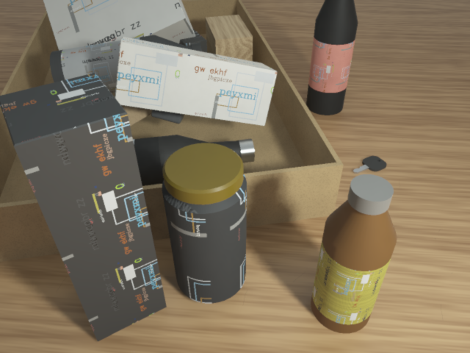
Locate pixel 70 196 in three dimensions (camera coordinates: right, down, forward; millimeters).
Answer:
(-107, 13, 269)

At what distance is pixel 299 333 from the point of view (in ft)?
1.219

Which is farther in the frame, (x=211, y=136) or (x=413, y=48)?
(x=413, y=48)

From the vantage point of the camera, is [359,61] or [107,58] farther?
[359,61]

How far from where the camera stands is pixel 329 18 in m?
0.570

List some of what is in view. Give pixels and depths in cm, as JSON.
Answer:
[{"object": "bottle", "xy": [354, 256], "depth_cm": 30.6}]

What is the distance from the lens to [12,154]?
0.568 m

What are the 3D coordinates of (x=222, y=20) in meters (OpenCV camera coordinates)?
(-0.023, -0.282, 0.748)

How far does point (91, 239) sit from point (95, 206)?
0.097ft

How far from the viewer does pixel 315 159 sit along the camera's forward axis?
509 millimetres

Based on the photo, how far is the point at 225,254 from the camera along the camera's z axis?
35.1 centimetres

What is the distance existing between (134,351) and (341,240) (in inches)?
8.05

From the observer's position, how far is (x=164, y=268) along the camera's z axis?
16.90 inches

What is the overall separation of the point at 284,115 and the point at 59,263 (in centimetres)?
37.1

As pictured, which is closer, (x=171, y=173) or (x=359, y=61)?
(x=171, y=173)

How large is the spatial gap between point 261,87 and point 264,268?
0.219 m

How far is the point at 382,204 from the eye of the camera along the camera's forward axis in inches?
11.33

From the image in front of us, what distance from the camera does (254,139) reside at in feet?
1.980
